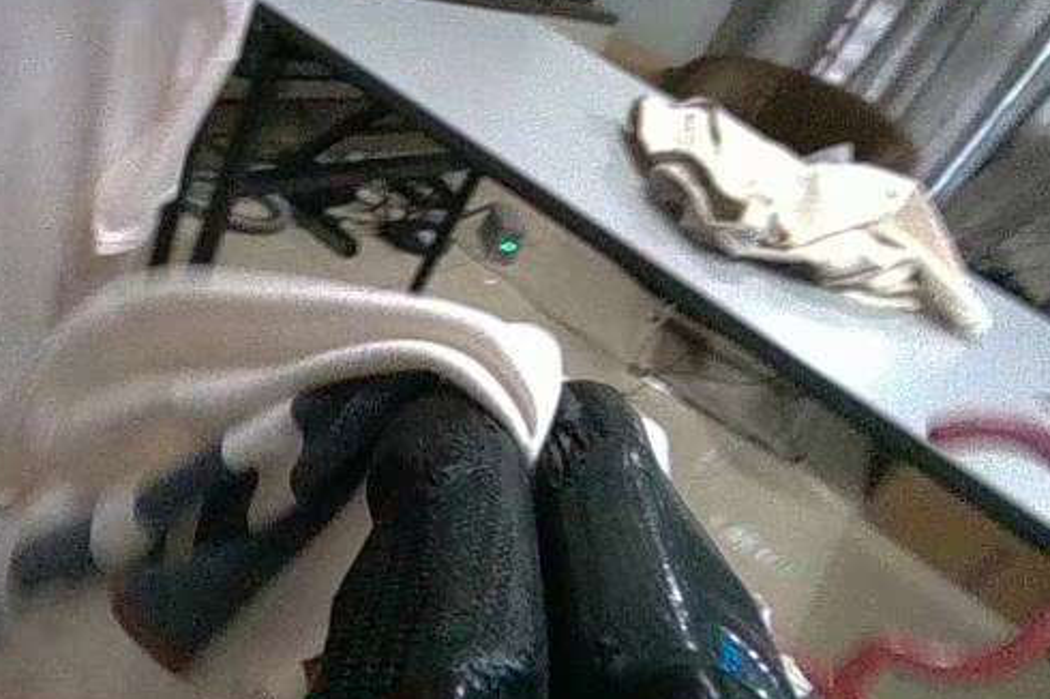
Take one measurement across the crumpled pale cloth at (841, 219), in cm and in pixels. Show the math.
Physical span ≈ 34.6 cm
Endpoints: (636, 147), (965, 264)
Apparent span = sqrt((965 - 636)^2 + (264 - 147)^2) = 349 px
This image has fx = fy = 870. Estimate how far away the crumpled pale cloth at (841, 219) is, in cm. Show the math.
Distance = focal length * physical span / apparent span = 870 * 34.6 / 349 = 86.3 cm
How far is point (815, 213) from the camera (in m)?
0.79
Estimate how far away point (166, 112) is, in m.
0.67
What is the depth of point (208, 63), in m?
0.65
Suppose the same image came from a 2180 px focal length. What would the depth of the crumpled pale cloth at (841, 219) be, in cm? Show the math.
Distance = focal length * physical span / apparent span = 2180 * 34.6 / 349 = 216.1 cm
